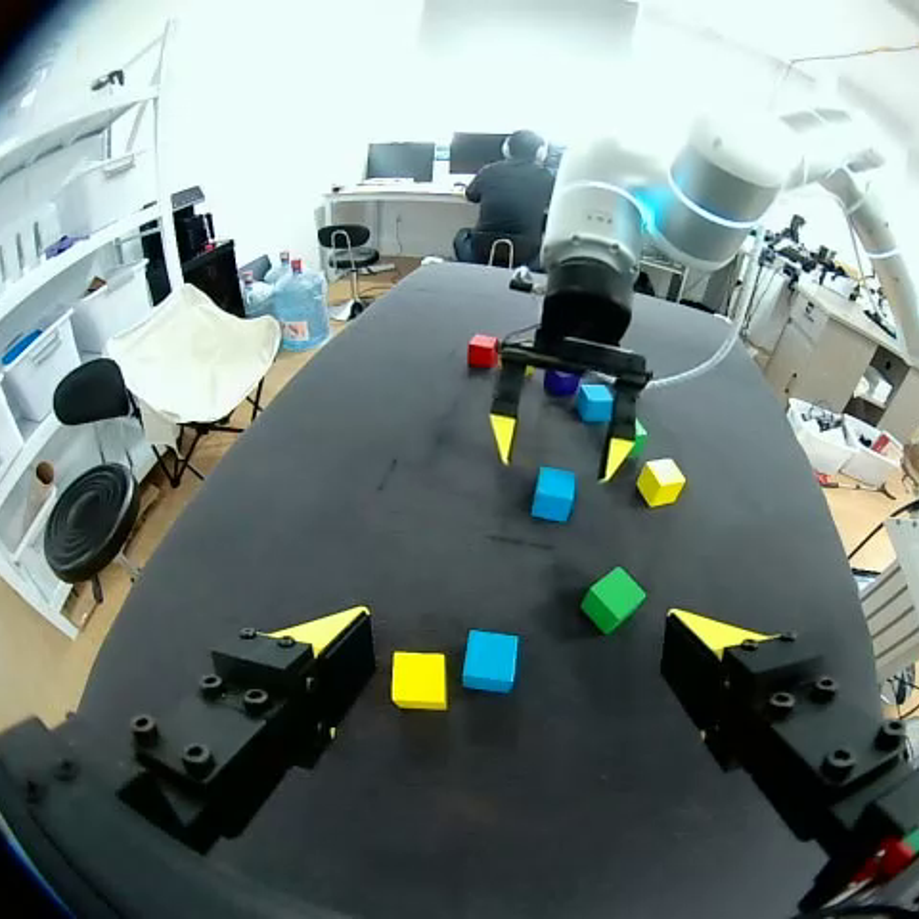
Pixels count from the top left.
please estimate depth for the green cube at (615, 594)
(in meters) about 0.260 metres
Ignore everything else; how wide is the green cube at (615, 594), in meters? about 0.040 metres
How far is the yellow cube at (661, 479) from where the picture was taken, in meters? about 0.343 metres
